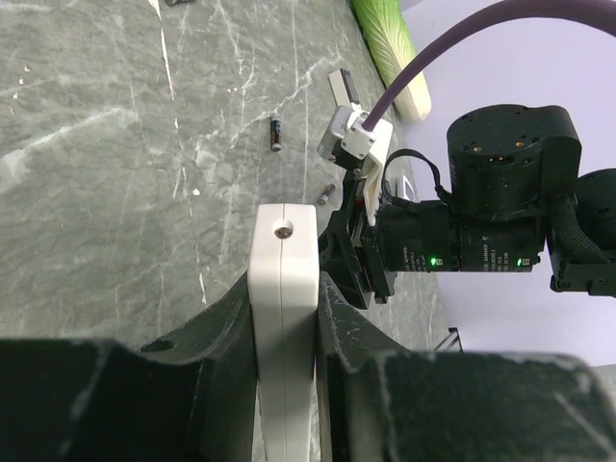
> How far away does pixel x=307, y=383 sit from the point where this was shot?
12.5 cm
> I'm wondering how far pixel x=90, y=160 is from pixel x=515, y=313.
76.5 cm
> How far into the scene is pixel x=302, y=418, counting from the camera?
14.0 cm
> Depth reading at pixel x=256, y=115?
38.7 cm
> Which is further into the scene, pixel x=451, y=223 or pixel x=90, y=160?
pixel x=451, y=223
